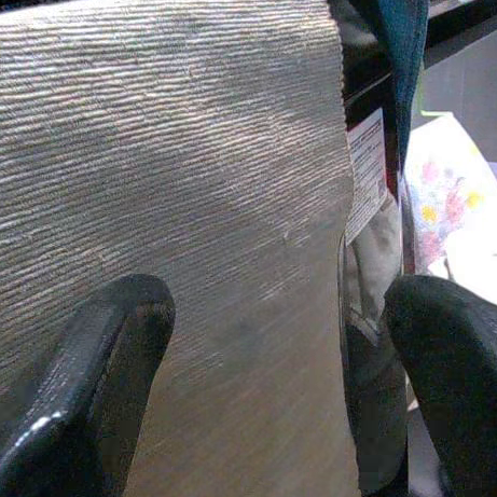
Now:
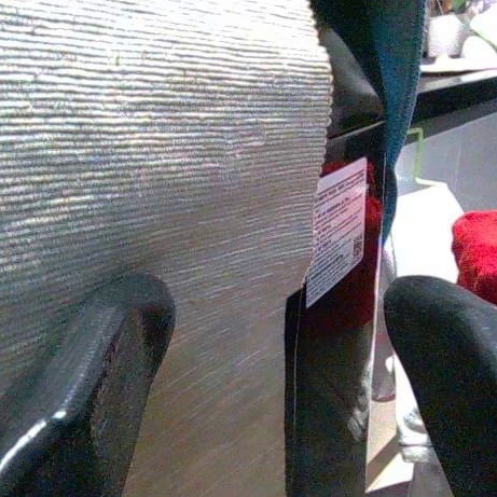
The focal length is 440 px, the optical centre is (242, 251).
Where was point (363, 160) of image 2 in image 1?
[379, 110]
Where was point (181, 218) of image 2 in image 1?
[252, 187]
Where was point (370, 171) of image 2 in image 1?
[385, 119]
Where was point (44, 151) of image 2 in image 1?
[160, 153]
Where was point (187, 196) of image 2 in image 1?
[254, 169]
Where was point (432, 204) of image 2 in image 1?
[441, 134]
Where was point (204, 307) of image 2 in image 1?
[274, 254]
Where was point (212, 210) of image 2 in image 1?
[273, 177]
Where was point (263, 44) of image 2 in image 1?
[294, 34]
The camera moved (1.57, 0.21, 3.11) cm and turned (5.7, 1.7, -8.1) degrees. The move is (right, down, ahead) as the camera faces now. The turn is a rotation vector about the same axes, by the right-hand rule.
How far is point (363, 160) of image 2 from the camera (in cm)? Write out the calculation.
Match in image 1: (379, 110)
Lens distortion: small
With the camera's turn undone = (379, 110) rotated by (-5.7, -1.7, 8.1) degrees = (377, 177)
Disparity in y = 177 - 160 = 17 px
Pixels from centre = 177 - 251 = -74 px
Depth = (focal length × move down - pixels from centre × move ahead) / disparity = (440 × 0.21 - (-74) × 3.11) / 17 = (92.4 - (-230.14)) / 17 = 322.54 / 17 = 19.0 cm
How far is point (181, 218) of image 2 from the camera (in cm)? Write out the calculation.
Match in image 1: (252, 187)
Lens distortion: small
With the camera's turn undone = (252, 187) rotated by (-5.7, -1.7, 8.1) degrees = (245, 232)
Disparity in x = 245 - 181 = 64 px
Pixels from centre = 245 - 242 = 3 px
Depth = (focal length × move right - pixels from centre × move ahead) / disparity = (440 × 1.57 - 3 × 3.11) / 64 = (690.8 - 9.33) / 64 = 681.47 / 64 = 10.6 cm
